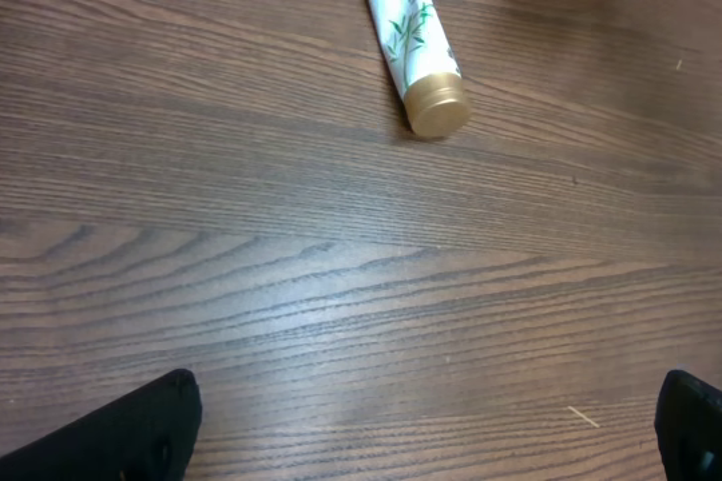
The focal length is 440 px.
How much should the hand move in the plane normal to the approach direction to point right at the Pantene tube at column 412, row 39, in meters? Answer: left by 0.007 meters, then up by 0.066 meters
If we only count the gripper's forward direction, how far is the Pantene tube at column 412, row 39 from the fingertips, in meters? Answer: 0.295 meters
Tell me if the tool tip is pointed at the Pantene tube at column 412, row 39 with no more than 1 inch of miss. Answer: no
